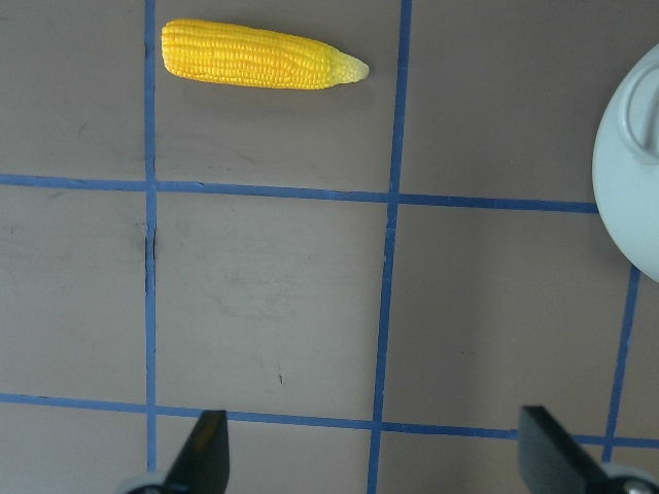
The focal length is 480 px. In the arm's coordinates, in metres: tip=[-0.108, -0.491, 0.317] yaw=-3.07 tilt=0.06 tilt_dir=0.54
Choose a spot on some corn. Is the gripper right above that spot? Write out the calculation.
Corn: at (202, 50)
Where the gripper would land: (362, 263)
Offset right in the image: about -0.138 m
Offset up in the image: about 0.194 m
Image right, in the arm's axes = (cos(yaw), sin(yaw)) = (cos(-3.07), sin(-3.07)) = (-0.997, -0.072)
Image up, in the arm's axes = (-sin(yaw), cos(yaw)) = (0.072, -0.997)
Move = offset right * image right + offset up * image up = -0.138 * (-0.997, -0.072) + 0.194 * (0.072, -0.997) = (0.152, -0.183) m
New position = tip + move = (-0.108, -0.491) + (0.152, -0.183) = (0.044, -0.674) m
Length of the move = sqrt(0.152^2 + (-0.183)^2) = 0.238 m
Lined up (within 0.02 m)? 0.238 >= 0.02, so no
